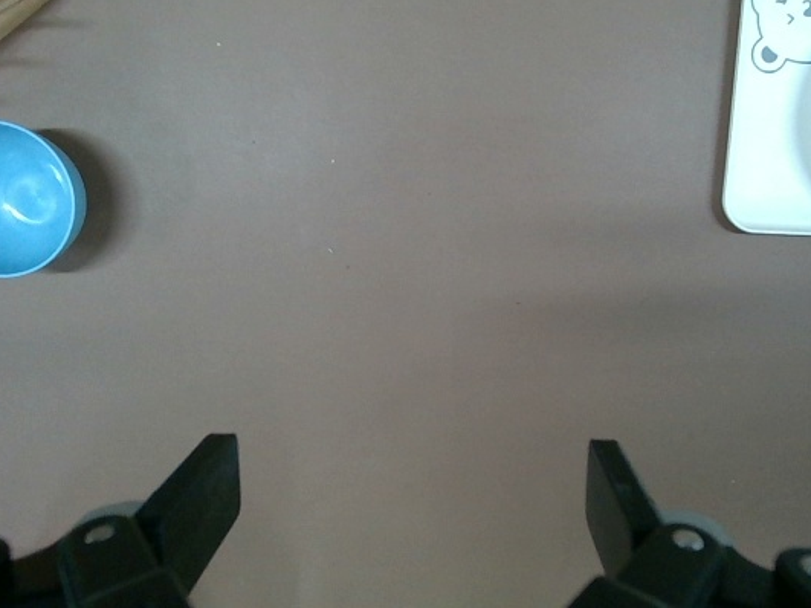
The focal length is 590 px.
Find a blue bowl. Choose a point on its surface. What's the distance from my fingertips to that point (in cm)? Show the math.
Where the fingertips would meet: at (415, 471), depth ≈ 16.4 cm
Blue bowl: at (22, 188), depth ≈ 54.1 cm
Ahead = object depth - fingertip depth = 54.1 - 16.4 = 37.7 cm
Right of the fingertips ≈ -38.7 cm
Down from the fingertips ≈ -11.7 cm
Straight-line distance = √(ahead² + right² + down²) = √(37.7² + (-38.7)² + (-11.7)²) = 55.3 cm
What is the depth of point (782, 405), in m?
0.610
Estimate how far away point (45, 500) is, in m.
0.591
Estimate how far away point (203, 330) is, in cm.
57.6
